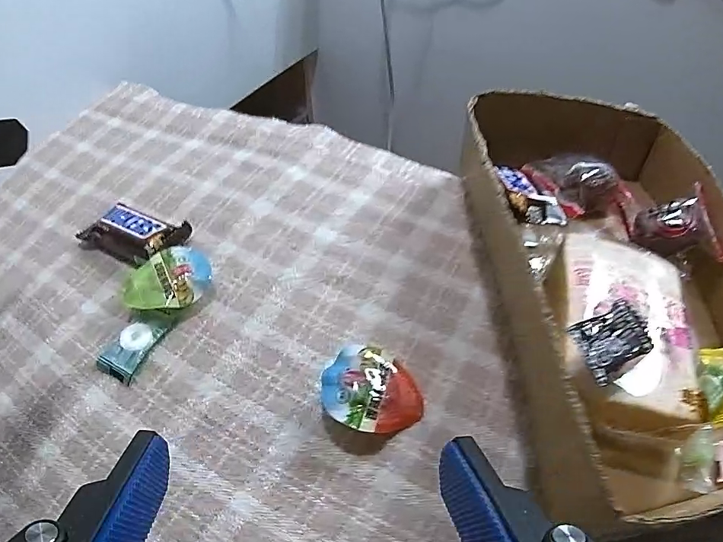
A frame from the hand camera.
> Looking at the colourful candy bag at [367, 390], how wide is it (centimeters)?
4.3 cm
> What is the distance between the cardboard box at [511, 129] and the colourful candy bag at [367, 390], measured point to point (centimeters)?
20.1 cm
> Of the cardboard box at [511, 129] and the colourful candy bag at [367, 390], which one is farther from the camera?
The cardboard box
